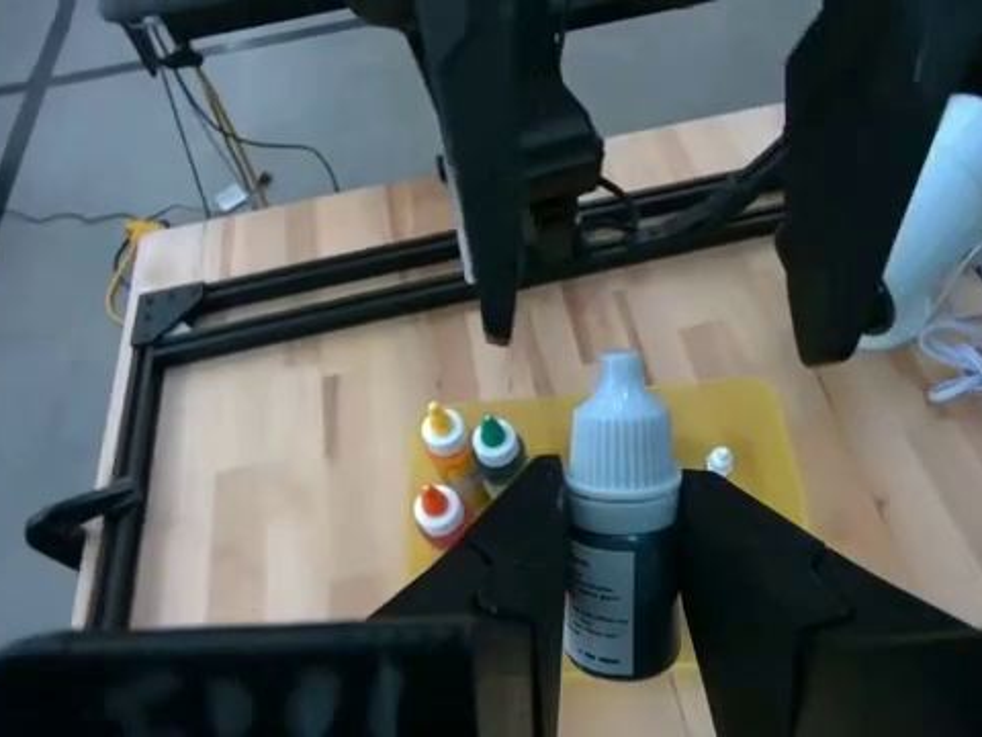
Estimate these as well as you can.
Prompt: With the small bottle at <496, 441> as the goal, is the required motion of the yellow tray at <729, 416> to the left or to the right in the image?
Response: Left.

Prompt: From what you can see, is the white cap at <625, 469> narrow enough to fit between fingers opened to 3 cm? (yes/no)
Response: Yes.

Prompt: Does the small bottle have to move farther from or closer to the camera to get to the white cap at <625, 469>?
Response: Closer.

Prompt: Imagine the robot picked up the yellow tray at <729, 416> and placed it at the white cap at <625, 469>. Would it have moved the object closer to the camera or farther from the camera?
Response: Closer.

